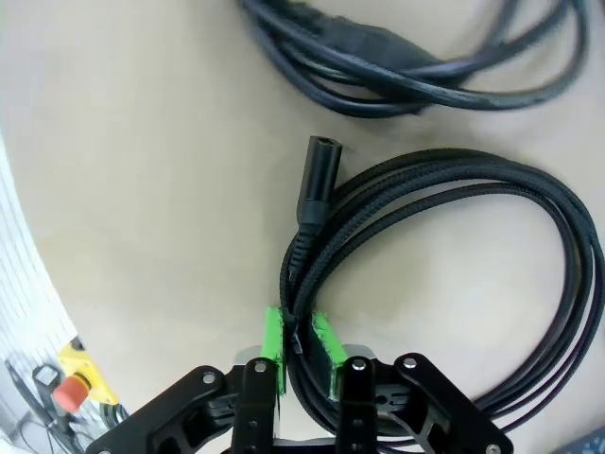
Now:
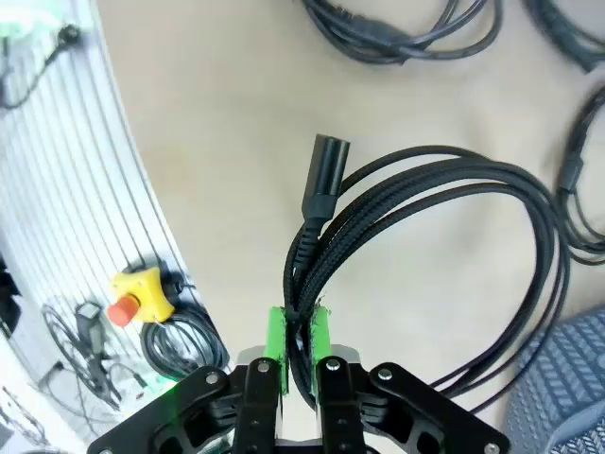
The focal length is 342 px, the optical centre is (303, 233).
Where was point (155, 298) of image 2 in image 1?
[102, 382]
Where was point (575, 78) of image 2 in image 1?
out of view
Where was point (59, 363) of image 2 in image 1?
[28, 415]
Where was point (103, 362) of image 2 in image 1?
[70, 424]
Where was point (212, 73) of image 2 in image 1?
[103, 134]
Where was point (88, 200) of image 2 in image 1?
[31, 260]
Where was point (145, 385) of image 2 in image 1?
out of view
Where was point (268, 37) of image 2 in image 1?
[181, 68]
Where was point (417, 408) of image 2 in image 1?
on the gripper
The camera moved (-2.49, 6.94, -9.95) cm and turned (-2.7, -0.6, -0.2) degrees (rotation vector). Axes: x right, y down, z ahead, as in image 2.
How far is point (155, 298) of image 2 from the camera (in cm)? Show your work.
Same point in image 1: (102, 382)
Lens distortion: too large to triangulate
Estimated depth ≈ 44.7 cm
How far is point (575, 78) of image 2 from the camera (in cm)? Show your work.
Same point in image 1: out of view, so can't triangulate
Estimated depth ≈ 19.8 cm
